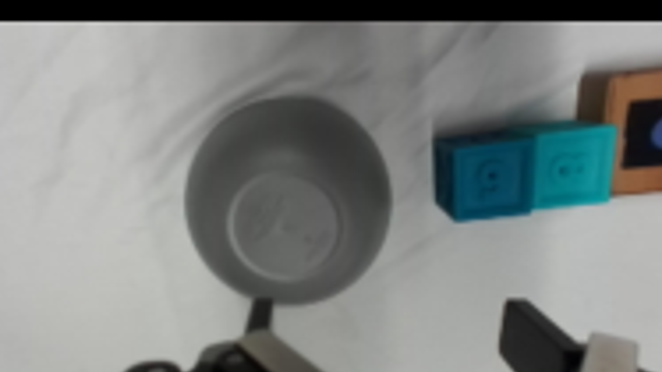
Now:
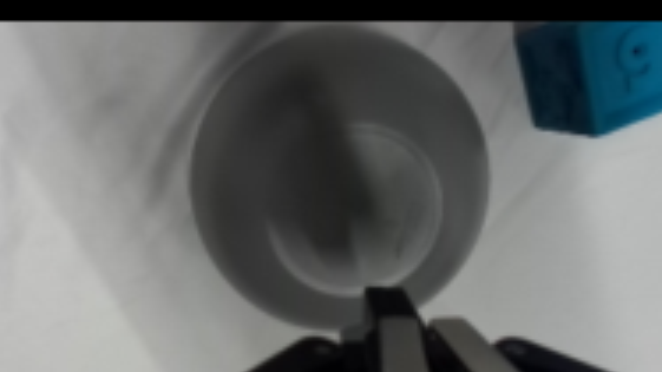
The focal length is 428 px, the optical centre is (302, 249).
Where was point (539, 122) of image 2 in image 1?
[437, 200]
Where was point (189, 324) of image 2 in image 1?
[160, 272]
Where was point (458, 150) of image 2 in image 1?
[366, 205]
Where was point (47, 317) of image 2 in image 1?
[61, 239]
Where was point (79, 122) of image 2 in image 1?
[123, 113]
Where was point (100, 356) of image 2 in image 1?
[90, 278]
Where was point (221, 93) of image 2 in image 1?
[224, 123]
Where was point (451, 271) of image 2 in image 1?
[344, 283]
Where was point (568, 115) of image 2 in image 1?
[447, 202]
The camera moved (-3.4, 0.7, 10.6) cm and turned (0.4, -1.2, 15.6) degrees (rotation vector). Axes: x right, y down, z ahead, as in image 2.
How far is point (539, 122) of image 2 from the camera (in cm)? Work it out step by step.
Same point in image 1: (437, 200)
Lens distortion: small
Without the rotation = (437, 200) rotated by (-0.4, 1.2, -15.6) degrees = (429, 167)
Shift in x = 429 - 539 = -110 px
Pixels from centre = 429 - 302 = 127 px
Depth = (focal length * move right - pixels from centre * move ahead) / shift = (428 * (-3.4) - 127 * 10.6) / (-110) = (-1455.2 - 1346.2) / (-110) = -2801.4 / (-110) = 25.5 cm
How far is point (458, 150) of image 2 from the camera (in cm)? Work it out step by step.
Same point in image 1: (366, 205)
Lens distortion: small
Without the rotation = (366, 205) rotated by (-0.4, 1.2, -15.6) degrees = (361, 191)
Shift in x = 361 - 458 = -97 px
Pixels from centre = 361 - 302 = 59 px
Depth = (focal length * move right - pixels from centre * move ahead) / shift = (428 * (-3.4) - 59 * 10.6) / (-97) = (-1455.2 - 625.4) / (-97) = -2080.6 / (-97) = 21.4 cm
